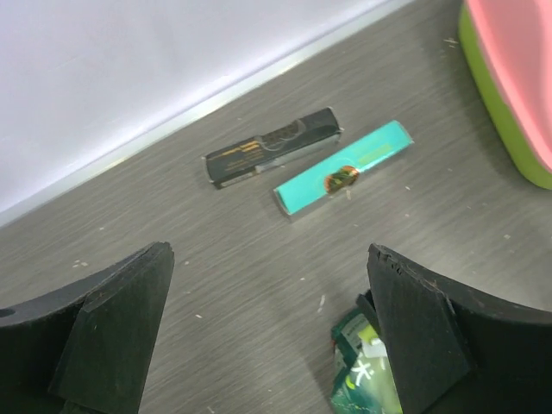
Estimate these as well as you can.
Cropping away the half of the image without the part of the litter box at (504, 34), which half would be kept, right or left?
Right.
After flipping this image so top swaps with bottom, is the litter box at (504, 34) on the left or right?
Right.
